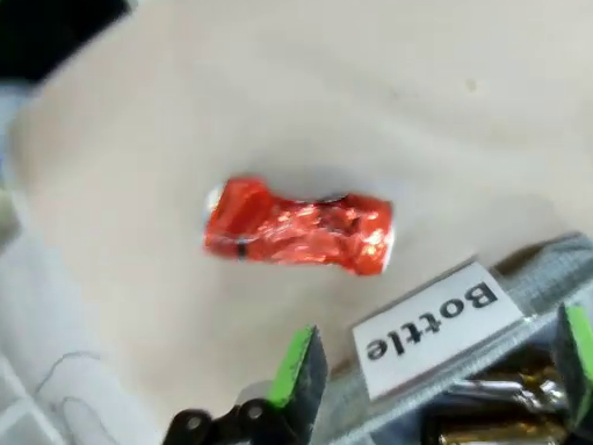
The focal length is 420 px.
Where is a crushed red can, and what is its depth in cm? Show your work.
Pixel: (255, 225)
Edges: (209, 213), (392, 237)
Size in pixels = sqrt((392 - 209)^2 + (237 - 213)^2) = 185 px
Real size: about 11.9 cm
Depth = focal length * real size / size in pixels = 420 * 11.9 / 185 = 27.0 cm
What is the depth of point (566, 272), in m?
0.263
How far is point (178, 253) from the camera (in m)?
0.303
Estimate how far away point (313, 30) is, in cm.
29.5
